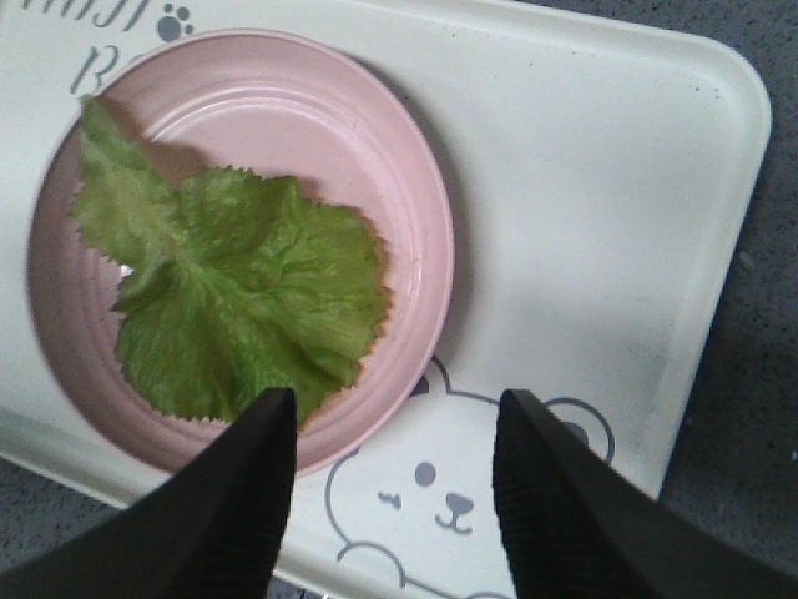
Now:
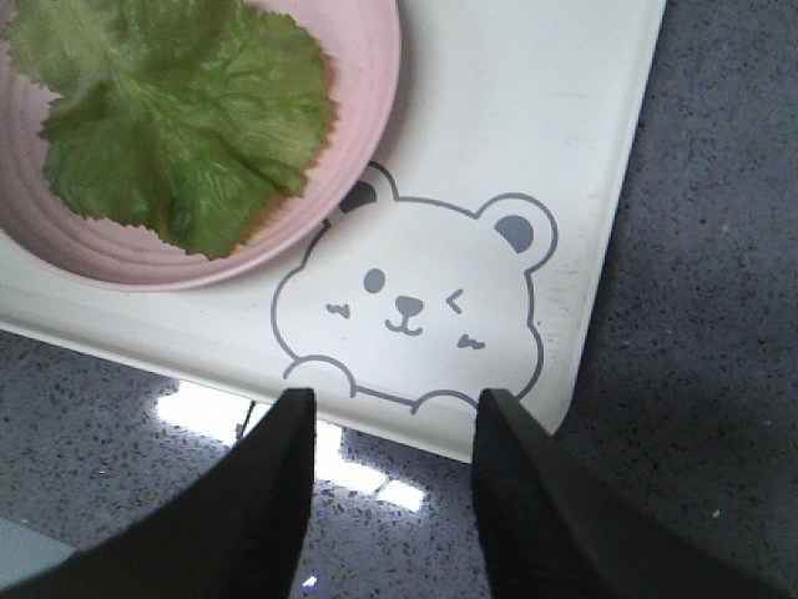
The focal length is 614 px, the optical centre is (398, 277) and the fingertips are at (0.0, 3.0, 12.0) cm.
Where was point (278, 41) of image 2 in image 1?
[333, 234]
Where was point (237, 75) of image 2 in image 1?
[293, 268]
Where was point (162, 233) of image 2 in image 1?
[225, 416]
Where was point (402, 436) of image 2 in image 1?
out of view
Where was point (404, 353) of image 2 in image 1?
[454, 551]
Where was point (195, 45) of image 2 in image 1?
[252, 237]
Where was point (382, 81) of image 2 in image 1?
[438, 272]
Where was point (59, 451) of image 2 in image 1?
out of view
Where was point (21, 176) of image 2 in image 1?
[95, 343]
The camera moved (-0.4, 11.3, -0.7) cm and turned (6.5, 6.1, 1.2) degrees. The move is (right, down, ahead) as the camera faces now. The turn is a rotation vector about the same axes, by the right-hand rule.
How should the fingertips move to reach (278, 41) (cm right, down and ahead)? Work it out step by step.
In image 1: (333, 234)
Lens distortion: small
Without the rotation = (333, 234) rotated by (-6.5, -6.1, -1.2) degrees = (266, 306)
Disparity in y = 306 - 41 = 265 px
Pixels from centre = 306 - 277 = 29 px
Depth = (focal length * move down - pixels from centre * move ahead) / disparity = (614 * 11.3 - 29 * (-0.7)) / 265 = (6938.2 - (-20.3)) / 265 = 6958.5 / 265 = 26.3 cm
Right of the camera = (x - centre x) * depth / focal length = (278 - 398) * 26.3 / 614 = -5.1 cm
Down from the camera = (y - centre y) * depth / focal length = (41 - 277) * 26.3 / 614 = -10.1 cm
Offset = (right, down, depth) - fingertips = (-5.1, -10.1, 26.3) - (0.0, 3.0, 12.0) = (-5.1, -13.1, 14.3) cm
Between the fingers? no
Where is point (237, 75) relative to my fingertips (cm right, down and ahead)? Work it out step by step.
In image 1: (293, 268)
Lens distortion: small
Without the rotation = (293, 268) rotated by (-6.5, -6.1, -1.2) degrees = (224, 342)
Disparity in y = 342 - 75 = 267 px
Pixels from centre = 342 - 277 = 65 px
Depth = (focal length * move down - pixels from centre * move ahead) / disparity = (614 * 11.3 - 65 * (-0.7)) / 267 = (6938.2 - (-45.5)) / 267 = 6983.7 / 267 = 26.2 cm
Right of the camera = (x - centre x) * depth / focal length = (237 - 398) * 26.2 / 614 = -6.9 cm
Down from the camera = (y - centre y) * depth / focal length = (75 - 277) * 26.2 / 614 = -8.6 cm
Offset = (right, down, depth) - fingertips = (-6.9, -8.6, 26.2) - (0.0, 3.0, 12.0) = (-6.9, -11.6, 14.2) cm
Between the fingers? no
